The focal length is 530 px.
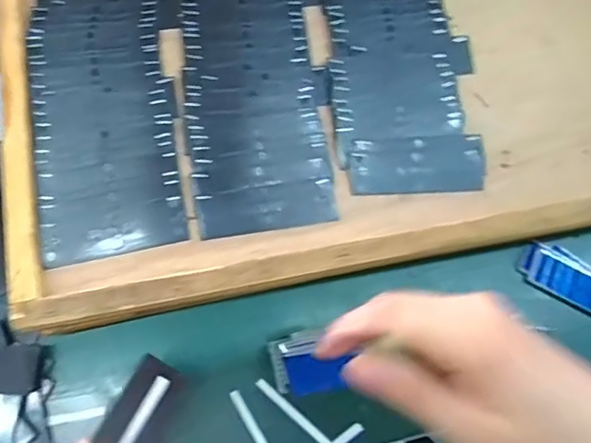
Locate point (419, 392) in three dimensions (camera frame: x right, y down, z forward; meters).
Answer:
(0.054, 0.075, 0.256)

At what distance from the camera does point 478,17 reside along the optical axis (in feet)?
1.409

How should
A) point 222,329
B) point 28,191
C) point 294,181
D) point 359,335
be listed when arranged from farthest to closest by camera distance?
point 222,329 → point 294,181 → point 28,191 → point 359,335

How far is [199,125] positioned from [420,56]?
0.172 m

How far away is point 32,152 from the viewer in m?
0.330

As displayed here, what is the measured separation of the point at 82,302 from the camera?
303 mm

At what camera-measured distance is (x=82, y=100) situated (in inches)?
13.63

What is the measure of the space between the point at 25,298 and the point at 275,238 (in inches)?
6.13

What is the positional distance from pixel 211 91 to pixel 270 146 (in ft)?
0.188

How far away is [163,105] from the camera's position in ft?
1.160

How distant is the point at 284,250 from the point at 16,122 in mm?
191

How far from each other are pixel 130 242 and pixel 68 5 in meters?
0.184

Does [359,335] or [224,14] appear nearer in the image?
[359,335]

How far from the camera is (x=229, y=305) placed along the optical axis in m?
0.415

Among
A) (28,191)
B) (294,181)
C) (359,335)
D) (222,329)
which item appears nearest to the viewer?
(359,335)

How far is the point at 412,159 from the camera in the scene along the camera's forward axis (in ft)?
1.238

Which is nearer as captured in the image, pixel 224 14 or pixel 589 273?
pixel 224 14

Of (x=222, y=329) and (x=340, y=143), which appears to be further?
(x=222, y=329)

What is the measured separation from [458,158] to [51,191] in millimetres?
274

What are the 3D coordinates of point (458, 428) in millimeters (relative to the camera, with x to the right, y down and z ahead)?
(70, 89, 255)

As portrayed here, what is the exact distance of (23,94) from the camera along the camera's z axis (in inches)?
13.05

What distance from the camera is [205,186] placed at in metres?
0.348

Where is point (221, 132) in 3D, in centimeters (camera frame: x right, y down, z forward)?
(-5.2, -6.1, 35.8)
